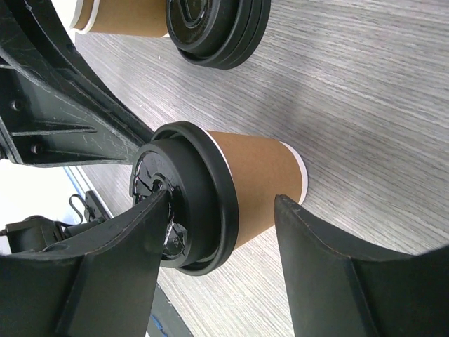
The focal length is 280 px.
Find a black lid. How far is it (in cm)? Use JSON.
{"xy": [183, 161], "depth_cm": 13.7}
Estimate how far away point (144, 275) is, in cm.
10.6
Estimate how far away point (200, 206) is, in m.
0.13
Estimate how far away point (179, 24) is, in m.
0.23
